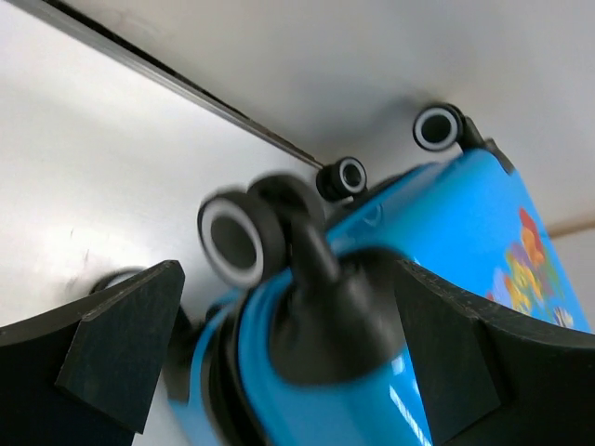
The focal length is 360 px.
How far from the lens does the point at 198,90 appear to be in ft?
1.365

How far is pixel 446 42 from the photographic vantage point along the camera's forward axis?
355mm

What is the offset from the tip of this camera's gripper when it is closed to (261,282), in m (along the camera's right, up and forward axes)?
(-0.013, -0.011, 0.030)

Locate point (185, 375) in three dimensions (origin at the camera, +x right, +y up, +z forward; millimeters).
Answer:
(-82, -105, 258)

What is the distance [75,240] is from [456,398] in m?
0.295

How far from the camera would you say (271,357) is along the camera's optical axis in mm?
202

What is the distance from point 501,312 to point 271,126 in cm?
43.3

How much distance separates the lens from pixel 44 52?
1.010ft

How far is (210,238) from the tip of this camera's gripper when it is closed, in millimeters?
58

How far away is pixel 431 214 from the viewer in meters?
0.274

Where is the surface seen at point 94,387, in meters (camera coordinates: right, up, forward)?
(-0.049, -0.038, 0.086)

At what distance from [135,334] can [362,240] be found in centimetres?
17.0

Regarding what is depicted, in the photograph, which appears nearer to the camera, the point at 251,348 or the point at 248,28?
the point at 251,348

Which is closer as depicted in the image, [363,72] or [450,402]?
[450,402]

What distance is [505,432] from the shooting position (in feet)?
0.237

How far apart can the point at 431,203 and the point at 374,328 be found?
0.488ft

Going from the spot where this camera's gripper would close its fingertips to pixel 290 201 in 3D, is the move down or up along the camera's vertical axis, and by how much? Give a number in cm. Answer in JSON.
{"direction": "up", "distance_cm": 3.0}

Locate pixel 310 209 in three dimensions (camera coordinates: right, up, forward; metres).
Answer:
(0.005, 0.010, 0.188)

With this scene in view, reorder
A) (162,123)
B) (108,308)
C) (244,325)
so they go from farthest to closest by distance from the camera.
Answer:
(162,123) > (244,325) > (108,308)

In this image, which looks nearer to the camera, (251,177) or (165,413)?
(165,413)

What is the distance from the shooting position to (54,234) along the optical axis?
10.95 inches

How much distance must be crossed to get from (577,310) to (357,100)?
0.353m

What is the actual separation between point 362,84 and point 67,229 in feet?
1.081

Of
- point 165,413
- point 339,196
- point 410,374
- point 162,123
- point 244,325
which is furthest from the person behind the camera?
point 339,196

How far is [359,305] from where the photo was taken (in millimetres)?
174

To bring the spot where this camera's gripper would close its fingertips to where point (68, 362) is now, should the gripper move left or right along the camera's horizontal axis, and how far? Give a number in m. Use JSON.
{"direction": "left", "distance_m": 0.043}

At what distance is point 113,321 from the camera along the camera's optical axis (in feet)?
0.311
